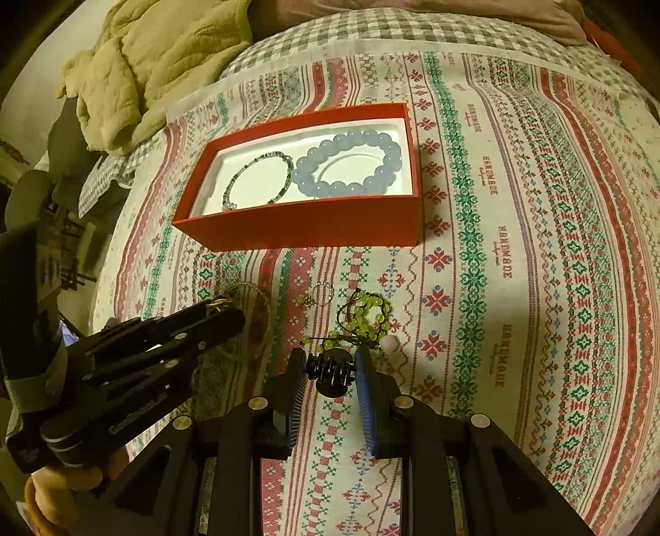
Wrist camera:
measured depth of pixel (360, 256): 18 cm
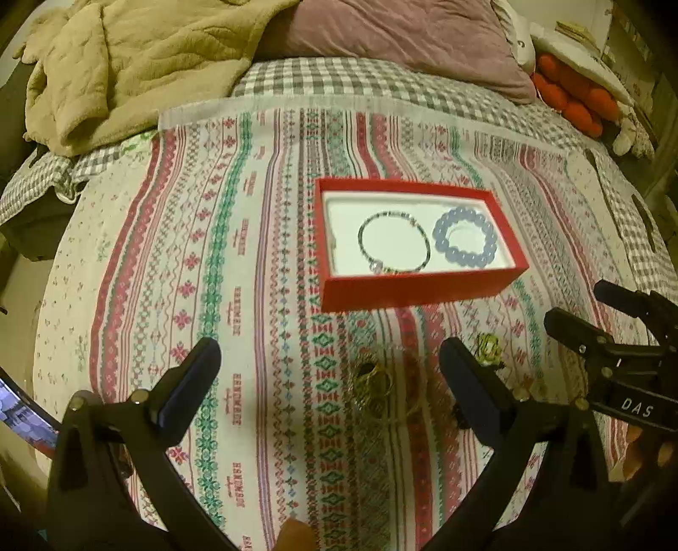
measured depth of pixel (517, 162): 35 cm
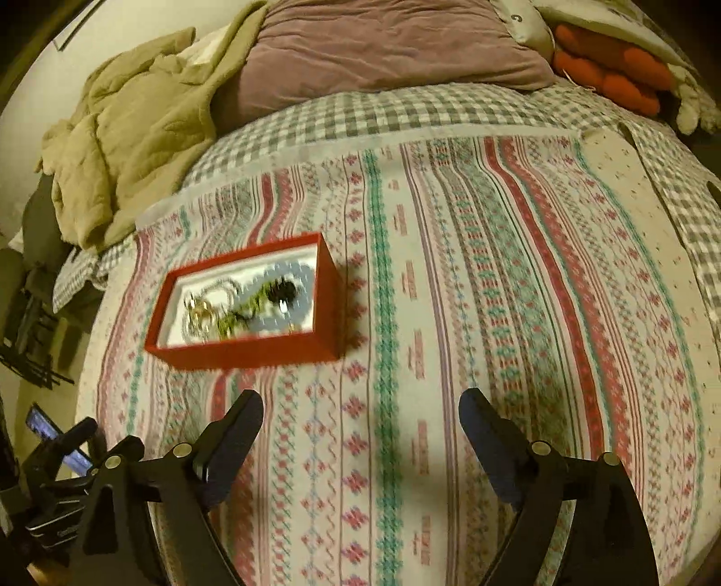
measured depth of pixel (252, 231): 32 cm
